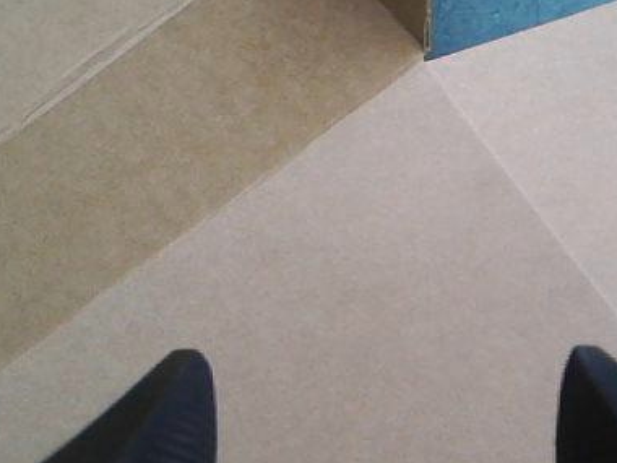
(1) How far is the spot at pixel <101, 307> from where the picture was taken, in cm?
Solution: About 32.5 centimeters from the camera.
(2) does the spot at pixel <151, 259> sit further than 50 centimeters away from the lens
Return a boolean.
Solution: false
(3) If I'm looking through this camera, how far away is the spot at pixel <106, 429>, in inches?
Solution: Maybe 3.8 inches.
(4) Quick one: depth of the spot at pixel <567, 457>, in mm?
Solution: The depth is 114 millimeters.
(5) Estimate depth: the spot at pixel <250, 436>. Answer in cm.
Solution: The camera is 31.5 centimeters from the spot at pixel <250, 436>.
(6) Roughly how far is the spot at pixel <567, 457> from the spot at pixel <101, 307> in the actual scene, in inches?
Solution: About 9.5 inches.
